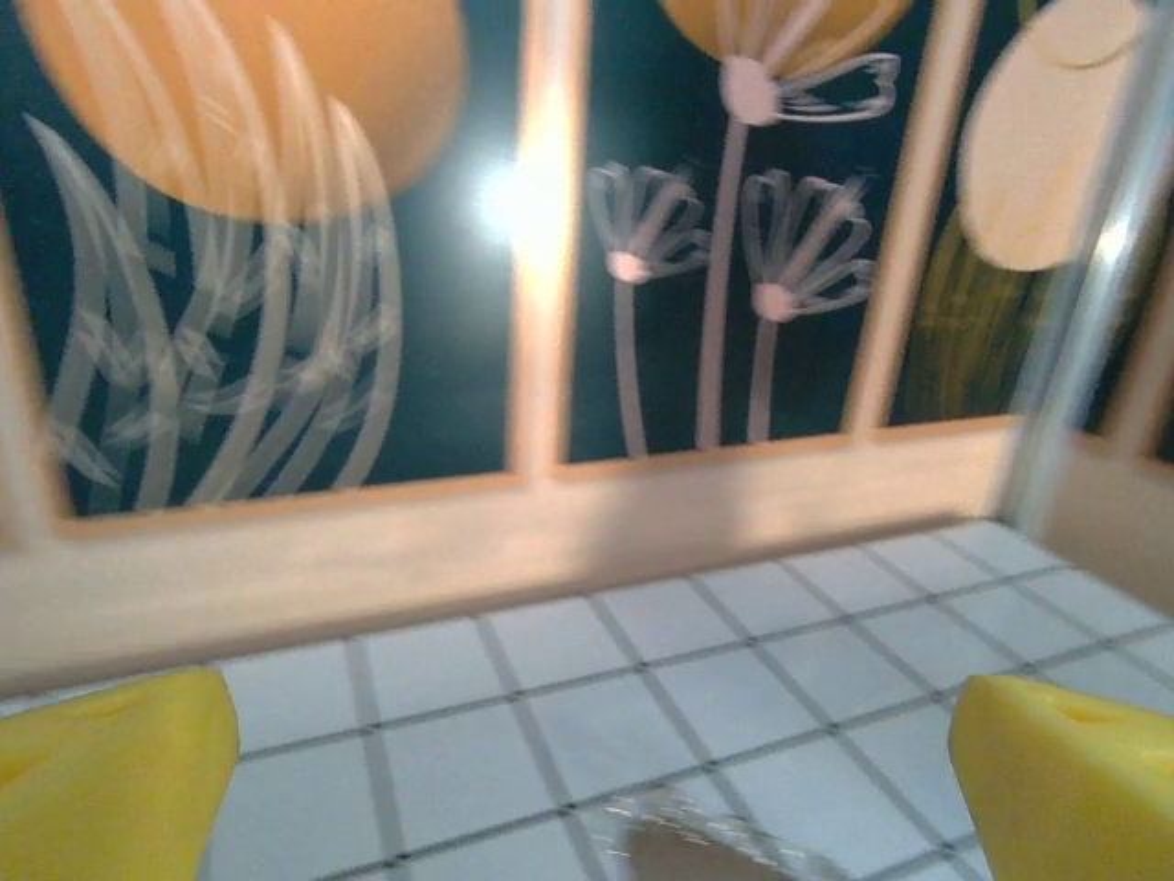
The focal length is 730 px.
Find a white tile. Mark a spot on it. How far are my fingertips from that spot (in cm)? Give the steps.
Where the fingertips would meet: pixel (594, 709), depth ≈ 9.4 cm
White tile: pixel (466, 775), depth ≈ 44.8 cm
Forward = object depth - fingertip depth = 44.8 - 9.4 = 35.4 cm
Right of the fingertips ≈ -7.4 cm
Down from the fingertips ≈ 17.1 cm
Total distance = √(forward² + right² + down²) = √(35.4² + (-7.4)² + 17.1²) = 40.0 cm
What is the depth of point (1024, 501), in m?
0.848
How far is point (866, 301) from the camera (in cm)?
67.4
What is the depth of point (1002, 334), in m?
0.766
